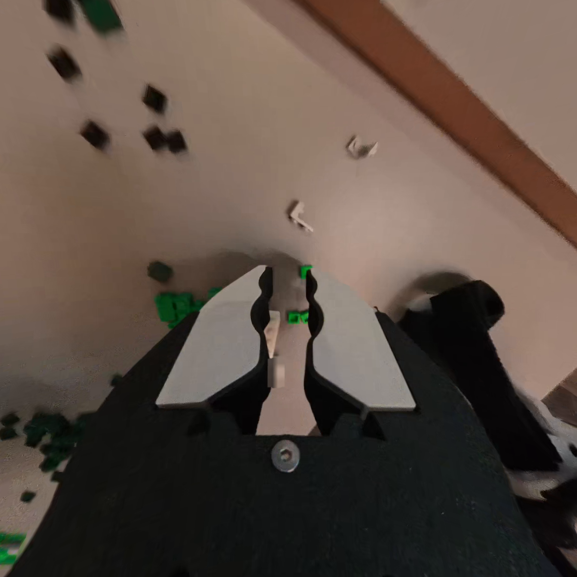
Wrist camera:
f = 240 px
1. Report the depth value at the spot at pixel 99,26.
A) 0.011 meters B) 0.102 meters C) 0.023 meters D) 0.048 meters
B)
2. Which is more close to camera, the spot at pixel 220,418 or the spot at pixel 264,50?
A) the spot at pixel 220,418 B) the spot at pixel 264,50
A)
3. What's the camera depth reading for the spot at pixel 170,82?
A) 0.116 meters B) 0.054 meters
A)
4. How far into the scene is the spot at pixel 94,345, counting from the camera?
A) 0.077 meters B) 0.038 meters C) 0.159 meters D) 0.018 meters
C)
5. Which has the larger depth value, the spot at pixel 566,431 or the spot at pixel 323,6?
A) the spot at pixel 323,6 B) the spot at pixel 566,431
B)
